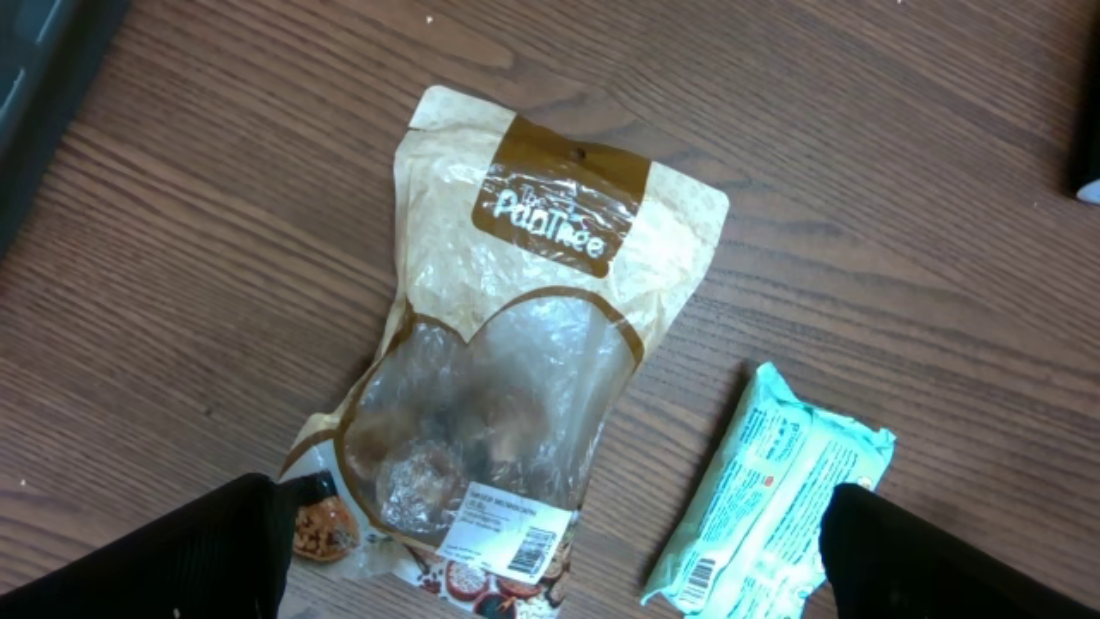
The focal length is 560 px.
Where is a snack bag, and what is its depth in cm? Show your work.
Position in the image: (559, 232)
Endpoints: (418, 585), (576, 143)
Size in pixels = sqrt((576 - 418)**2 + (585 - 143)**2) = 469 px
Physical size ~ 20.8 cm
Distance = focal length * physical size / size in pixels = 560 * 20.8 / 469 = 24.8 cm
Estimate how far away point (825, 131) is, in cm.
28.3
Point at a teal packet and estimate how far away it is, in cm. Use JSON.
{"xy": [739, 569], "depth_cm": 26.3}
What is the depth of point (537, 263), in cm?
25.2
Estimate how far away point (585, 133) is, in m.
0.27
